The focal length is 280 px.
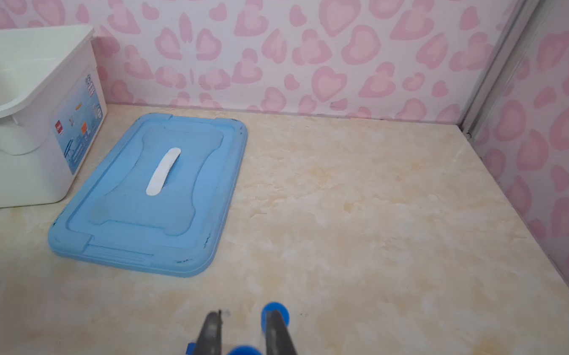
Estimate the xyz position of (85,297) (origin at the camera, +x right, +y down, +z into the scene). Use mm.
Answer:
(-241, 135, 314)

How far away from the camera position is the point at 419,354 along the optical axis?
321 millimetres

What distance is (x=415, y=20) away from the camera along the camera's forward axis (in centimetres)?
54.9

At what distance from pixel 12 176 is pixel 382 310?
1.675 feet

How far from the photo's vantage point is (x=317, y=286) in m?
0.36

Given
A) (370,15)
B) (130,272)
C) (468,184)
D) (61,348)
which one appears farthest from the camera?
(370,15)

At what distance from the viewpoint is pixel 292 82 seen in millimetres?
627

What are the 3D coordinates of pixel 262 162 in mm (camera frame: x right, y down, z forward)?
(-44, -25, 511)

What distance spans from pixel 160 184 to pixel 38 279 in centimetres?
19.3

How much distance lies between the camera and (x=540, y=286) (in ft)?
1.29

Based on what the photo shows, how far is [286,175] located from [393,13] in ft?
1.12

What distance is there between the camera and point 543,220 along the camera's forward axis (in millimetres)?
506

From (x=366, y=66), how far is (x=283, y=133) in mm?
210

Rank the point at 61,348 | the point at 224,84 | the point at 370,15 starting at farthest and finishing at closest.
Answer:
the point at 224,84 > the point at 370,15 > the point at 61,348

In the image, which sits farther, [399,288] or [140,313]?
[399,288]

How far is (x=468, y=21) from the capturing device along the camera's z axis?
0.55 m

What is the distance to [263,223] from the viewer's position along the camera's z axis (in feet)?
1.37

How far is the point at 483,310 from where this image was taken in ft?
1.19

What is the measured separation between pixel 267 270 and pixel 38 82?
1.247ft

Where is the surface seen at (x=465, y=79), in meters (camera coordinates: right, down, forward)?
(0.348, -0.183, 0.617)

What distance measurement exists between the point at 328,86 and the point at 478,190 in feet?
1.04

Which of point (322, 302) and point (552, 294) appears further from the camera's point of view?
point (552, 294)

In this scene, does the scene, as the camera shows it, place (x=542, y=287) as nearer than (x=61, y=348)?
No
